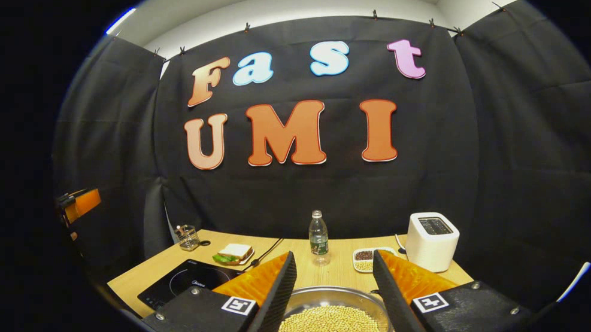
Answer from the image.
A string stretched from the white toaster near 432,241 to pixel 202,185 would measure 1072 millimeters.
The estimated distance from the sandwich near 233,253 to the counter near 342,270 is 393 millimeters.
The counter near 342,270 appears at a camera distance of 531 millimeters.
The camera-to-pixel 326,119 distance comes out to 806 millimeters.
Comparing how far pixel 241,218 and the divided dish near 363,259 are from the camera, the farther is pixel 241,218.
